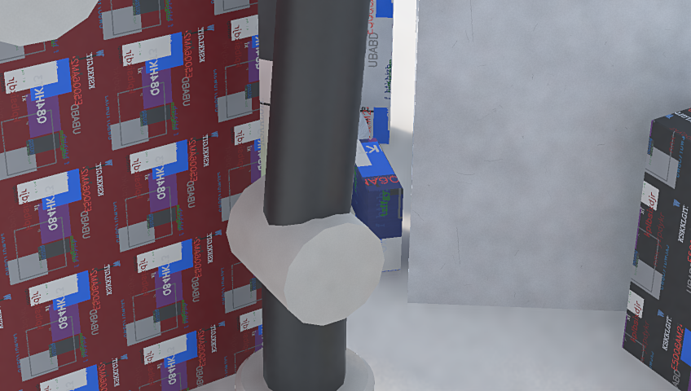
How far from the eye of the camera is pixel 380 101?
1.231 m

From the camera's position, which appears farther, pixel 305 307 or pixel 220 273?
pixel 220 273

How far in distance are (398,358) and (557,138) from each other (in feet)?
0.601

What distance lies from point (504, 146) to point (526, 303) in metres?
0.128

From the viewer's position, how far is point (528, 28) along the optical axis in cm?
93.2

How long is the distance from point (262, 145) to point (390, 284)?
0.461 feet

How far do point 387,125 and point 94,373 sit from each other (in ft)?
1.403

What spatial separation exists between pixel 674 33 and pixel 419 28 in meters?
0.163

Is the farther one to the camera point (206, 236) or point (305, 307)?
point (206, 236)

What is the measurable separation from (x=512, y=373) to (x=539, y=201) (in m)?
0.120

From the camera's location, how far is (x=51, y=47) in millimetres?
786

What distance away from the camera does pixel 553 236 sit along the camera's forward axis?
1.008m

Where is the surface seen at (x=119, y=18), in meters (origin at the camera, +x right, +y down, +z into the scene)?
(-0.125, -0.098, 0.801)

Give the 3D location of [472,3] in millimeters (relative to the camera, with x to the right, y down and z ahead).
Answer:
(81, -122, 925)

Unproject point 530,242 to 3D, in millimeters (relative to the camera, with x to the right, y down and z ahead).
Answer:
(129, 33, 1011)

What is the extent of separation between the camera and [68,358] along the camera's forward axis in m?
0.883

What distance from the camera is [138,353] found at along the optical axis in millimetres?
912

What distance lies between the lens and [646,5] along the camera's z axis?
920mm

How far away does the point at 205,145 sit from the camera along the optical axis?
34.28 inches

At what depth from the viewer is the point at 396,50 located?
1427 millimetres
